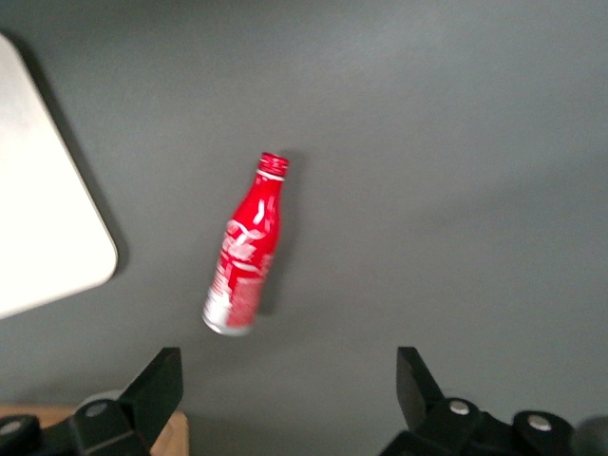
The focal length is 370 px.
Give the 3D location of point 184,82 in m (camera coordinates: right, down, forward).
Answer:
(-0.121, -0.144, 0.357)

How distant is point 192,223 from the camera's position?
389 mm

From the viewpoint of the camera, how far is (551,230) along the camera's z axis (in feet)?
1.329

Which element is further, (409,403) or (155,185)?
(155,185)

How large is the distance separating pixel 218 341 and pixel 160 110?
0.850 ft

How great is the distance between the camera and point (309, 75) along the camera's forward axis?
0.360m

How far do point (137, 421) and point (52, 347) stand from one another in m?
0.402

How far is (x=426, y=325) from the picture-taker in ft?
1.398

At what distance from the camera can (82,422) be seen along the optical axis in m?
0.092

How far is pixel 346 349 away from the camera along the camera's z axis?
1.409 feet

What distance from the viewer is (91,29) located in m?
0.343

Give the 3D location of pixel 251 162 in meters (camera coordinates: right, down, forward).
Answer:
(-0.059, -0.068, 0.377)

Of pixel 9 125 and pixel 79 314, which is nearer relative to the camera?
pixel 9 125

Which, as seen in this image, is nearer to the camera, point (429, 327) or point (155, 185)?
point (155, 185)

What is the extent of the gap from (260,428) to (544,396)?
14.08 inches

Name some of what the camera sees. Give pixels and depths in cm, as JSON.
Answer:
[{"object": "bottle", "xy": [248, 245], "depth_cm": 34.5}]

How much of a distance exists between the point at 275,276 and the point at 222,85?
20.6 cm

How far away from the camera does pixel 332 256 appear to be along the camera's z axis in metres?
0.404
